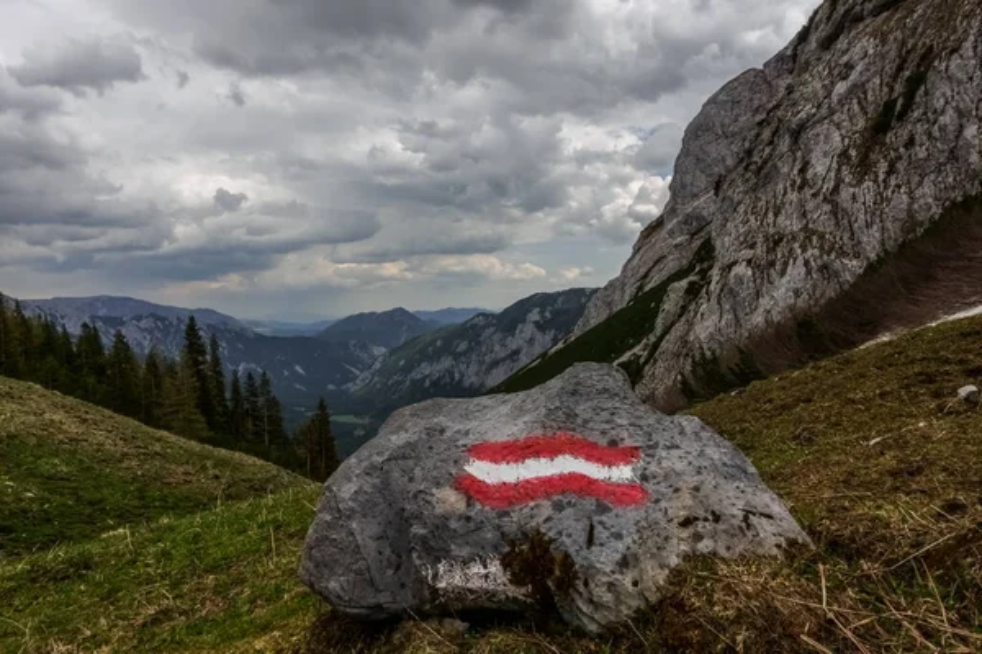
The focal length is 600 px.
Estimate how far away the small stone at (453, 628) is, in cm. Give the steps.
Endpoints: (440, 624), (468, 630)
Real size ≈ 32.3 cm
Size in pixels = √((468 - 440)² + (630 - 624)²) = 29 px
Depth = focal length × real size / size in pixels = 600 × 32.3 / 29 = 668.3 cm
